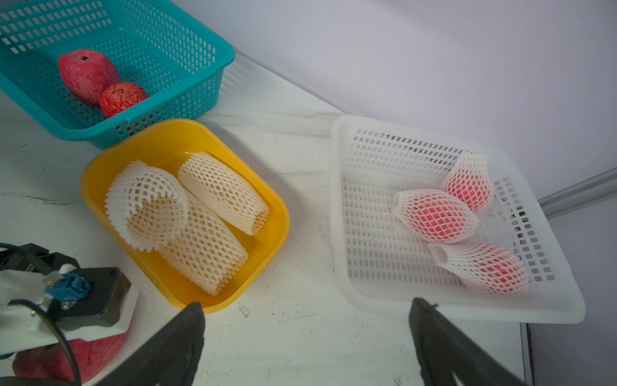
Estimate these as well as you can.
[request] Must the end effector translate rightward to align with the white lattice basket at pixel x=333, y=150?
[A] Yes
[B] No
[reply] [A] Yes
[request] What's the sideways correction so the jaws line up with the yellow tray at pixel x=100, y=174?
[A] 0.261 m to the right
[B] 0.261 m to the left
[reply] [B] 0.261 m to the left
[request] If the end effector travels 0.09 m straight along where it's pointed, does it stop short of the yellow tray at pixel x=100, y=174?
[A] No
[B] Yes
[reply] [B] Yes
